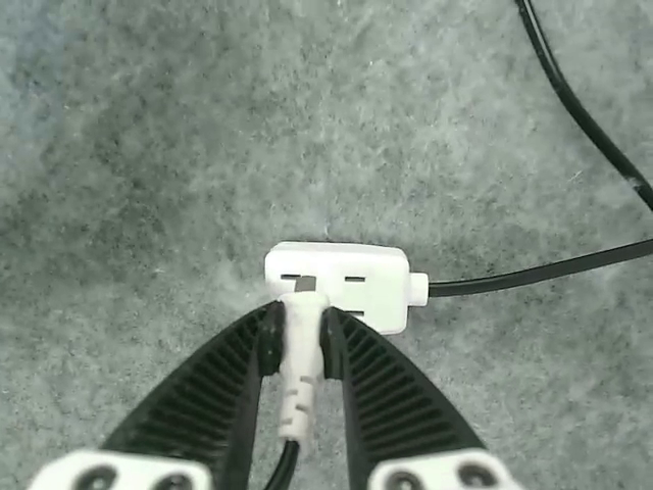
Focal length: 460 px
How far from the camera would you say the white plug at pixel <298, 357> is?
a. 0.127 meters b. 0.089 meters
a.

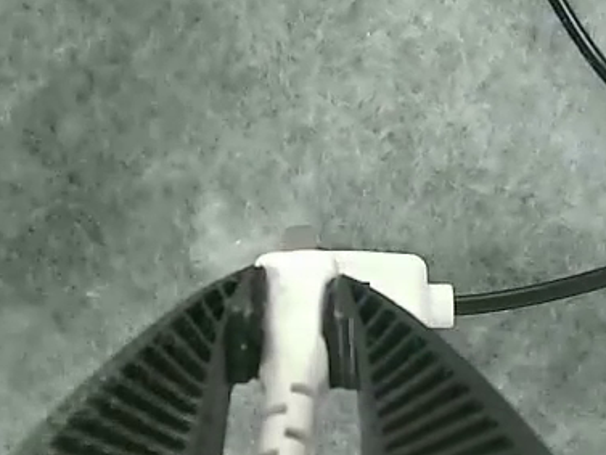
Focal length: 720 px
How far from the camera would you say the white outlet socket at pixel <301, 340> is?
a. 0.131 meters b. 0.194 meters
a.

